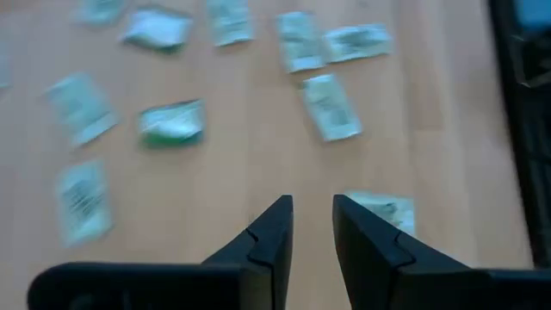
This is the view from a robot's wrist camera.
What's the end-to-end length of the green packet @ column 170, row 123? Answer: Approximately 55 millimeters
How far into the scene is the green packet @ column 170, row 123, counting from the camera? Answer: Approximately 236 millimeters
